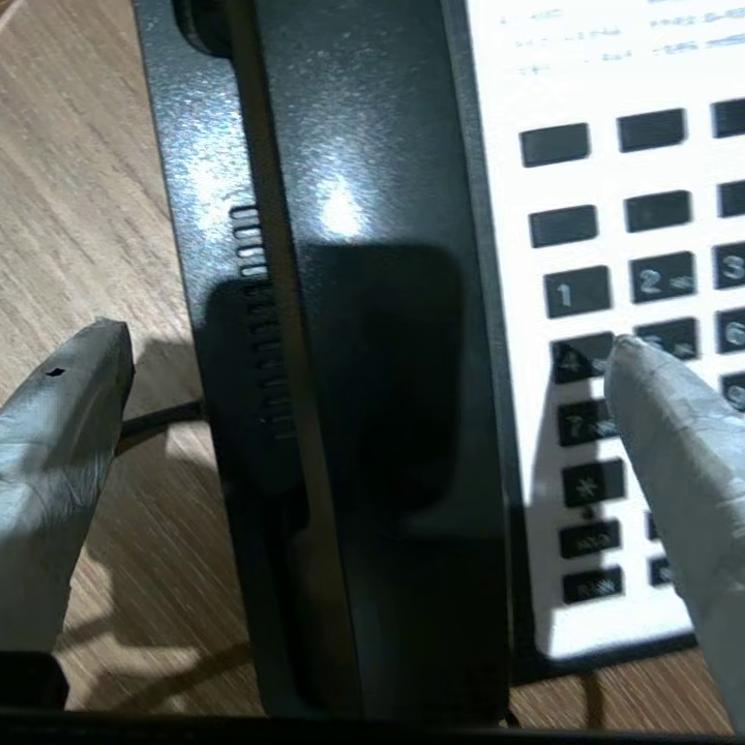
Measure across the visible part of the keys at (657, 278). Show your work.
Real span ≈ 1.4 cm
Edges: (631, 282), (693, 273)
Span in the image = √((693 - 631)² + (282 - 273)²) = 63 px
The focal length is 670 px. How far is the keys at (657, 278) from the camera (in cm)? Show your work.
Distance = focal length · real span / span in the image = 670 · 1.4 / 63 = 14.9 cm
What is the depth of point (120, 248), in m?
0.187
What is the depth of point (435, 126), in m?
0.117
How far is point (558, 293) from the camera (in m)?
0.144
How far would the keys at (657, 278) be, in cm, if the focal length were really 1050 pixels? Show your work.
Distance = focal length · real span / span in the image = 1050 · 1.4 / 63 = 23.3 cm
